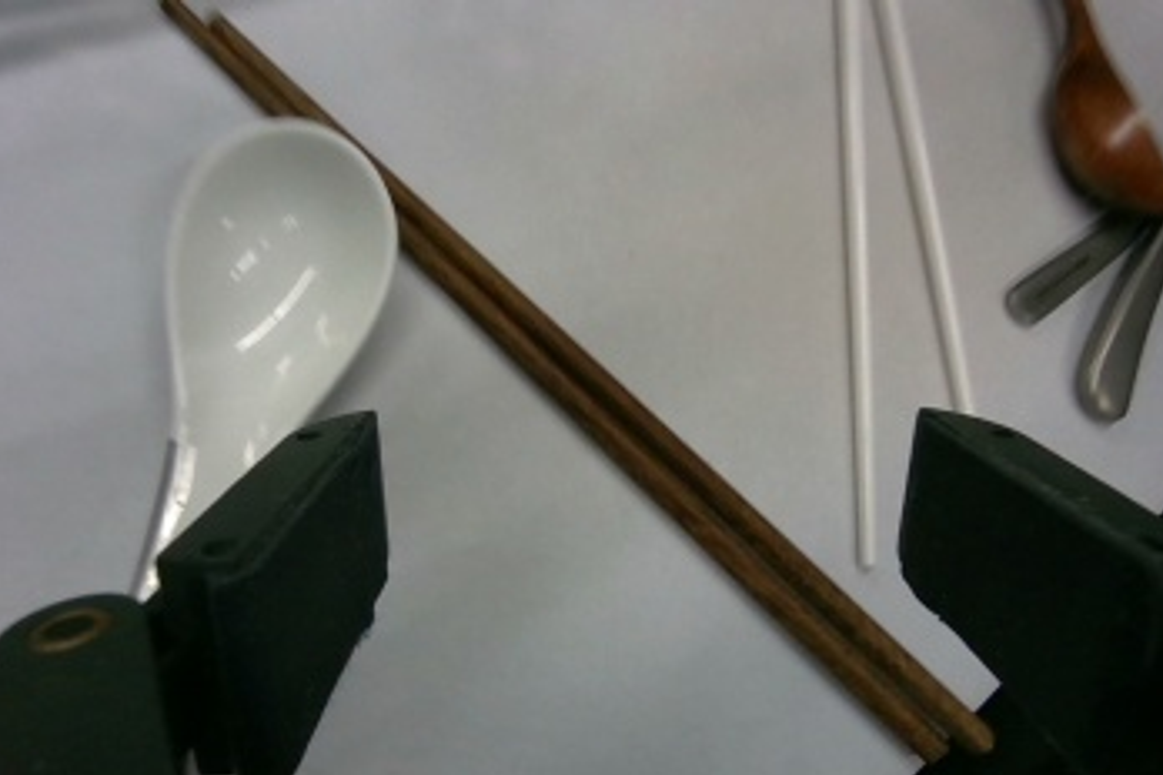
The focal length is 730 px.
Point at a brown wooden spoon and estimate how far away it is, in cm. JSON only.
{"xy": [1107, 148], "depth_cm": 23.3}
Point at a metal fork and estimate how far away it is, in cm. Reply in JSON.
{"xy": [1064, 275], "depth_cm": 23.1}
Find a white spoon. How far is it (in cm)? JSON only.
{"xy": [279, 258], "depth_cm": 15.9}
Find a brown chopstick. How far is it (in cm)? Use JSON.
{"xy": [763, 559], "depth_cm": 17.4}
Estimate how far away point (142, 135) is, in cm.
15.8
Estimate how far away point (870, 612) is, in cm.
17.9
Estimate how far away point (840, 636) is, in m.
0.174
